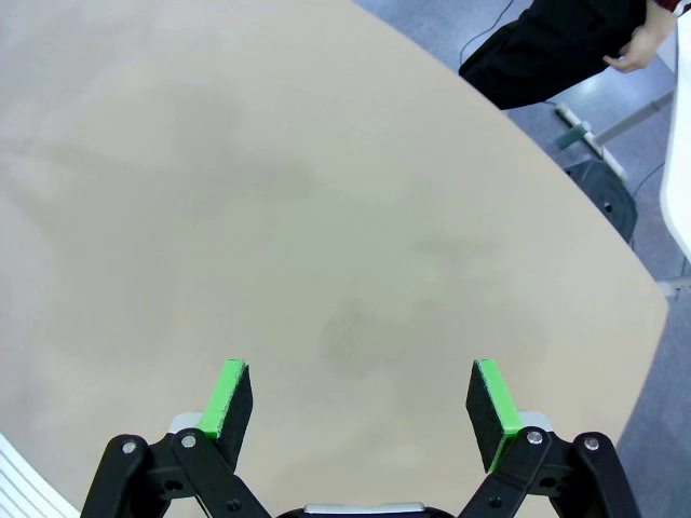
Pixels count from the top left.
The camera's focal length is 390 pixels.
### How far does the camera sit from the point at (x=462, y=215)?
~36.6 centimeters

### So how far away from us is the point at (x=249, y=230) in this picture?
~32.4 centimeters

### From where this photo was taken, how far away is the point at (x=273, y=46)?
~35.7 centimeters

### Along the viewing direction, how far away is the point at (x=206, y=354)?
~30.1 centimeters

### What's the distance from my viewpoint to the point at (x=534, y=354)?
~35.9 centimeters

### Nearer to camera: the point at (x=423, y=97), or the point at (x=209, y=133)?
The point at (x=209, y=133)

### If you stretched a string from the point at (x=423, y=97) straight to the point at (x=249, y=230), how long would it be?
~22.7 centimeters

